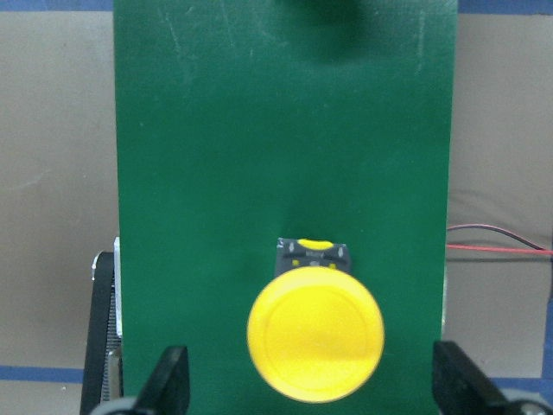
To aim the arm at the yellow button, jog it 0.2 cm to the right and 1.5 cm up.
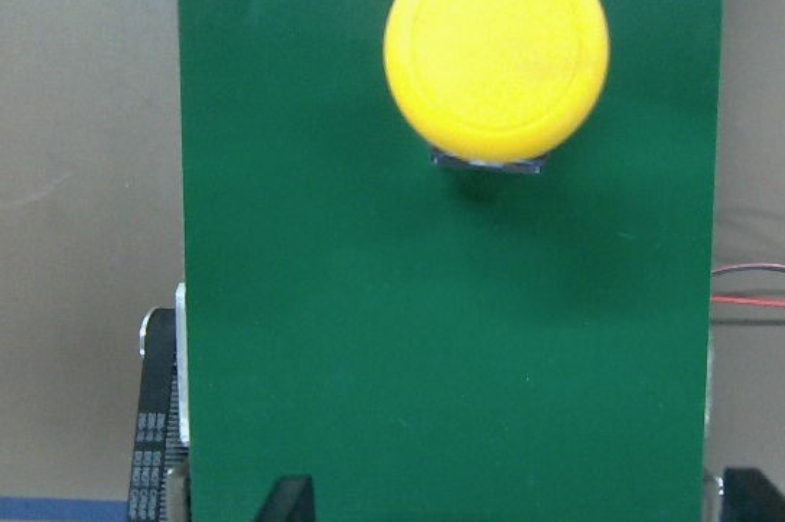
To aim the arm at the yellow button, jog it 0.5 cm to the left and 9.9 cm up.
